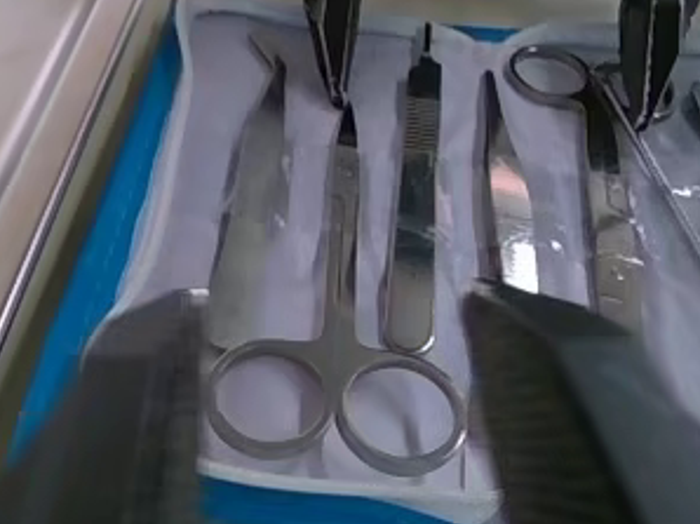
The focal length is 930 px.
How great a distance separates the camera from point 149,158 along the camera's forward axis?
0.718 ft

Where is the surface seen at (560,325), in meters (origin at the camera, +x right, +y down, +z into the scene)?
(0.019, 0.006, 0.086)

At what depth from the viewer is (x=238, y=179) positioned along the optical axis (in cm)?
22.1

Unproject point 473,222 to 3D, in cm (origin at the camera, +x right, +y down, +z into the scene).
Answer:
(2.8, -0.9, 21.6)

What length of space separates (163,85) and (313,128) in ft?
0.135

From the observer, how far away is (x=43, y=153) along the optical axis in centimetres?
20.6

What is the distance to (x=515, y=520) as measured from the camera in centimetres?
8.9

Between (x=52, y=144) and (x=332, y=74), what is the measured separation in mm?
73

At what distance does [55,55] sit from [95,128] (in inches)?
1.56

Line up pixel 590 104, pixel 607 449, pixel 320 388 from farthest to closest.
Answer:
pixel 590 104, pixel 320 388, pixel 607 449

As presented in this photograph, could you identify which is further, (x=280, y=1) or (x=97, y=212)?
(x=280, y=1)

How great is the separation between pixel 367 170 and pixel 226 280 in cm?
4.7

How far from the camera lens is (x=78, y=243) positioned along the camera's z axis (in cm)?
20.8

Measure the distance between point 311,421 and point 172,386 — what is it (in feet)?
0.348

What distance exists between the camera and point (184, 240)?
0.206m

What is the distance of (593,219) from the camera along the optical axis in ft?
0.739

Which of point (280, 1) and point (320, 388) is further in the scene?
point (280, 1)

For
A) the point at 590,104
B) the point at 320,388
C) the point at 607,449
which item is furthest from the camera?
the point at 590,104

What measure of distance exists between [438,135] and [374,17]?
2.11 inches

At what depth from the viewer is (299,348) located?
19.0 centimetres

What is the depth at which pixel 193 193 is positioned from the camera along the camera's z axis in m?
0.217

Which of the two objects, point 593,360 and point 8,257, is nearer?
point 593,360

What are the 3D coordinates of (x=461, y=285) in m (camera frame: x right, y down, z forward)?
(0.024, 0.005, 0.205)
